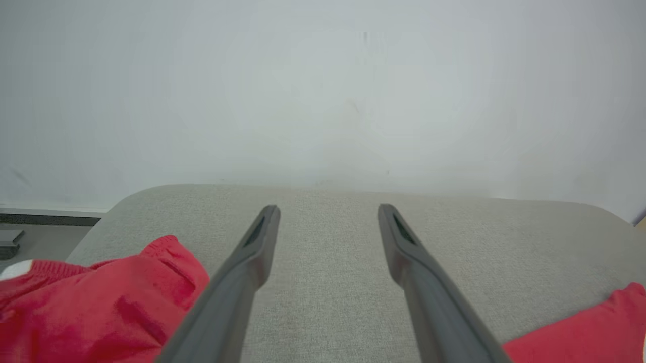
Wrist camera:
Question: I need to know: is the point at (420, 186) nearer the camera than the point at (215, 174) is?
Answer: No

Question: What's the distance to the point at (493, 119) from the camera position? (Unit: cm) Reply in plain English.
Answer: The camera is 67.5cm from the point at (493, 119).

Question: What's the depth to the point at (385, 140)? (Unit: cm) Reply in plain English.
Answer: Somewhere near 67.4cm.

